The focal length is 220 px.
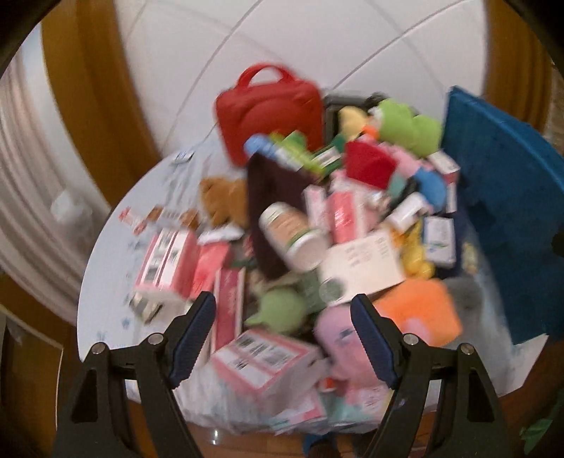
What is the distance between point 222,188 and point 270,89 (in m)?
0.307

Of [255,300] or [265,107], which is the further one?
[265,107]

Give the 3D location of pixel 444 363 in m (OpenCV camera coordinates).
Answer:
(0.062, 0.047, 0.055)

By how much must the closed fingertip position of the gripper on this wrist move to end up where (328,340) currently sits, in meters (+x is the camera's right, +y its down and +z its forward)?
(0.054, 0.081, 0.094)

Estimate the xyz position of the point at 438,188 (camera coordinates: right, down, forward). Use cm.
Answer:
(35.4, -11.5, 38.4)

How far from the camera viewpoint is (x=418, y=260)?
0.272m

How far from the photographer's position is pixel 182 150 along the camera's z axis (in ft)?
2.560

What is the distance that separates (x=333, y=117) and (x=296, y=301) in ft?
1.608

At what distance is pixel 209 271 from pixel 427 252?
1.263 ft

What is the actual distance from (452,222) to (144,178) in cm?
98.0

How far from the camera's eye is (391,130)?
0.429m

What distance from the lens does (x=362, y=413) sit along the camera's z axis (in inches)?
7.21

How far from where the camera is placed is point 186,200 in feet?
1.833

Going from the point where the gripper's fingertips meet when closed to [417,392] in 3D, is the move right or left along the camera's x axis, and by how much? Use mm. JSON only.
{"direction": "right", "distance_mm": 43}

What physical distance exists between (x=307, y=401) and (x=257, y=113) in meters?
0.585

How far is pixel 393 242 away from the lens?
0.354 meters

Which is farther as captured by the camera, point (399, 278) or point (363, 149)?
point (363, 149)

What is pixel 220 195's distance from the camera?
40.1cm

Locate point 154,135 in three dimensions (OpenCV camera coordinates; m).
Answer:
(-0.545, -0.449, 0.738)

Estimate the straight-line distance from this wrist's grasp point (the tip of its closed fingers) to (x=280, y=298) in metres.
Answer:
0.151

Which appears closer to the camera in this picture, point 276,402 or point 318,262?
point 276,402

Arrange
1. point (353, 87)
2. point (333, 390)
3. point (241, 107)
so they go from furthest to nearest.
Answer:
point (353, 87) > point (241, 107) > point (333, 390)

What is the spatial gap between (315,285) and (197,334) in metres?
0.197

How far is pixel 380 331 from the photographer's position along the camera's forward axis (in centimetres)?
7.7

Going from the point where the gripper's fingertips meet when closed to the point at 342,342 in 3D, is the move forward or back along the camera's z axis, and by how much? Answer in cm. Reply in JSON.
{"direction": "forward", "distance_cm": 8.0}

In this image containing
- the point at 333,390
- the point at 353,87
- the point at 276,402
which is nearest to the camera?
the point at 276,402

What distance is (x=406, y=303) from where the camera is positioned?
223 millimetres
